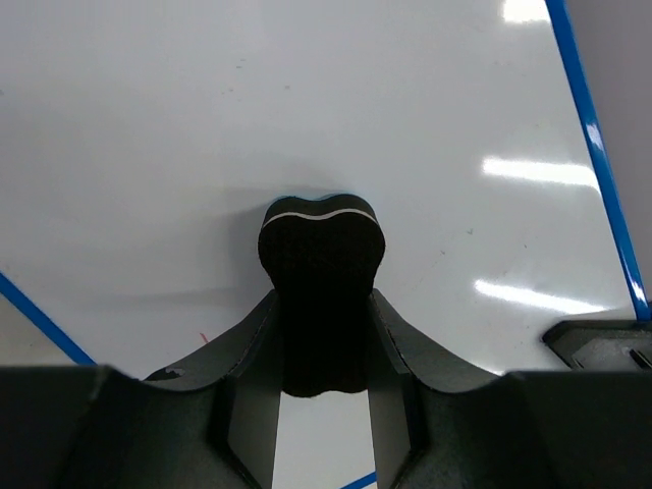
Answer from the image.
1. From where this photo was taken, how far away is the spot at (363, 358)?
About 142 mm.
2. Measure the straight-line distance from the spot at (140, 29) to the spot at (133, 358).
About 116 mm.
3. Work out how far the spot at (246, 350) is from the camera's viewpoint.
About 88 mm.
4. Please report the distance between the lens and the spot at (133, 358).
About 156 mm.
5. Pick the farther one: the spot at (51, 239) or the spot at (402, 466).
The spot at (51, 239).
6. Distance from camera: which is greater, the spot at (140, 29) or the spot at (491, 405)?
The spot at (140, 29).
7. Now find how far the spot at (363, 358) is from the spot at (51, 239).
About 115 mm.
